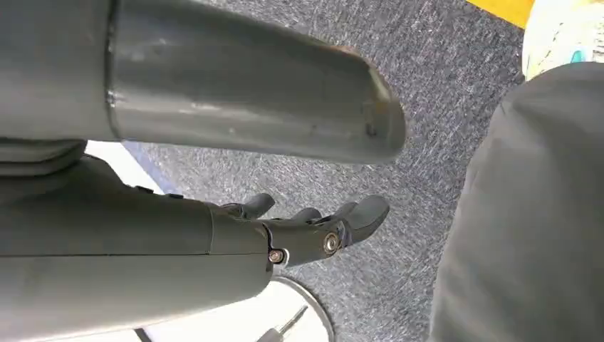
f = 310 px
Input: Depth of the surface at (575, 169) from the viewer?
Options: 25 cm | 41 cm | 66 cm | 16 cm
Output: 25 cm
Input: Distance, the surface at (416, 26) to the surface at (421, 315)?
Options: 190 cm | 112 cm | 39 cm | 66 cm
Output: 66 cm
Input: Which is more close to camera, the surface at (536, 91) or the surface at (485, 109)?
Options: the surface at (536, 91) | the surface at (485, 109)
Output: the surface at (536, 91)
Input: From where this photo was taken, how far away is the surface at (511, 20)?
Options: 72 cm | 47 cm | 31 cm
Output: 47 cm
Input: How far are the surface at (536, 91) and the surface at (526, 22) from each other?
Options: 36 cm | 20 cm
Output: 20 cm
